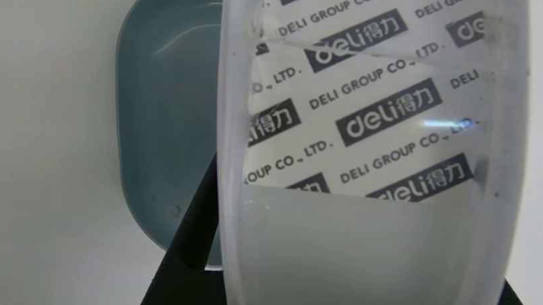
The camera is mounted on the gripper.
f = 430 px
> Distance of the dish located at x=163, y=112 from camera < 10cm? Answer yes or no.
no
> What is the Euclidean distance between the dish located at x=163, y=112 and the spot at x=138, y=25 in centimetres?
4.3cm
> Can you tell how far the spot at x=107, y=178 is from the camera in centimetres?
20.6cm
